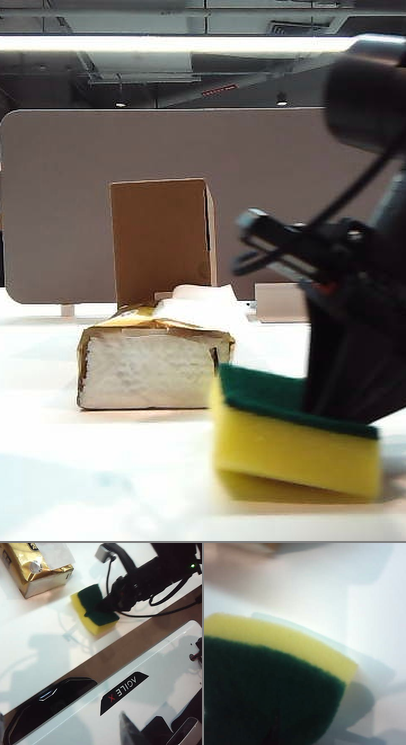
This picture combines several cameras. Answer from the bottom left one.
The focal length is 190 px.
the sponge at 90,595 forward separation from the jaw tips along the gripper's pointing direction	0.345 metres.
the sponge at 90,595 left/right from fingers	Right: 0.027 metres.
